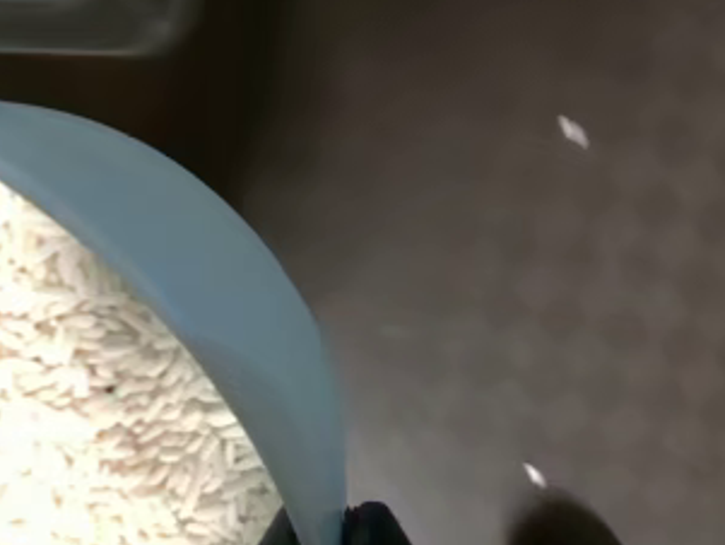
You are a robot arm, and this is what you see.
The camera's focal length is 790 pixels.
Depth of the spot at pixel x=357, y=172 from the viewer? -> ~206 mm
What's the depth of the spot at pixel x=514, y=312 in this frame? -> ~217 mm
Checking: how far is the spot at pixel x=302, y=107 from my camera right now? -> ~201 mm
